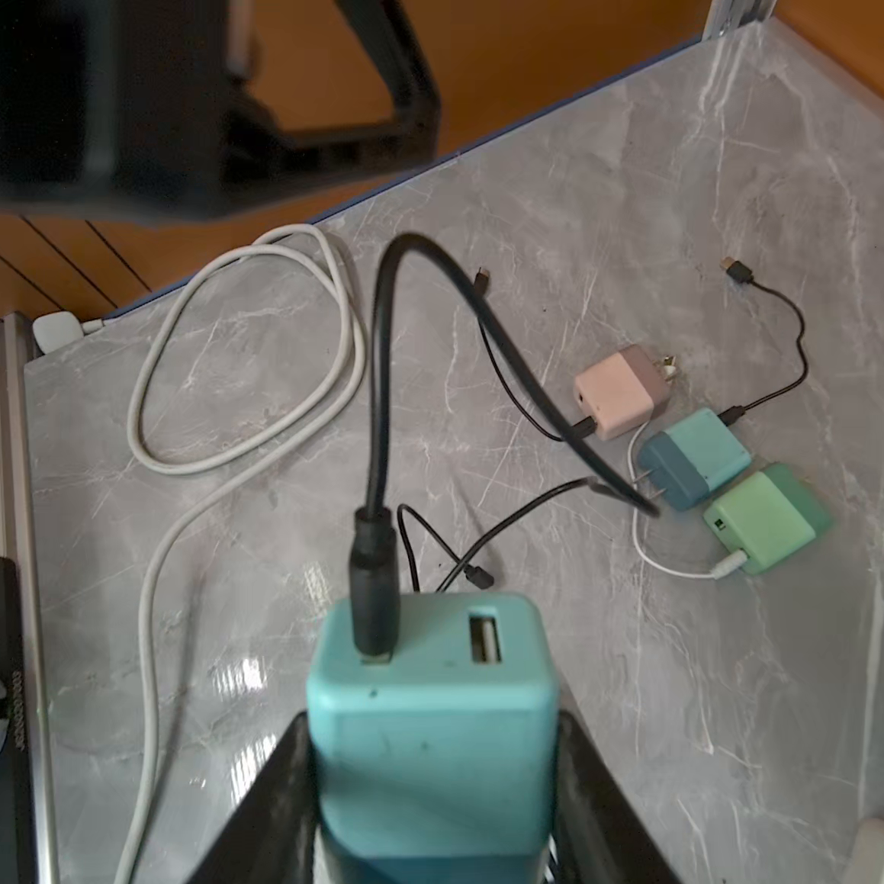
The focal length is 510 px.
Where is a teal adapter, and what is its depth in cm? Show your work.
Position in the image: (432, 729)
Edges: (313, 743), (555, 743)
Size in pixels = 555 − 313 = 242 px
Actual size ≈ 3.9 cm
Distance = focal length × actual size ÷ size in pixels = 510 × 3.9 ÷ 242 = 8.2 cm
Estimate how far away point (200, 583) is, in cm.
33.4
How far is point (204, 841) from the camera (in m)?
0.28
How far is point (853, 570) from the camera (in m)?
0.28
